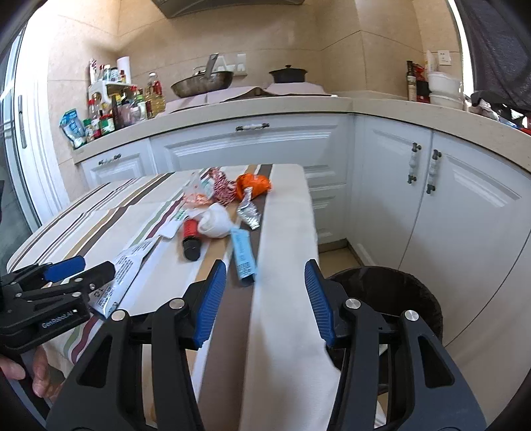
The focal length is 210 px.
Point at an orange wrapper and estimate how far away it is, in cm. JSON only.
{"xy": [261, 183], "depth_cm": 32.8}
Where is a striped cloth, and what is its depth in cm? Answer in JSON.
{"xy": [264, 371], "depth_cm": 10.8}
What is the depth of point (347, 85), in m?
0.846
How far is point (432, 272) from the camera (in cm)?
42.0
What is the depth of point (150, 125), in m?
0.609
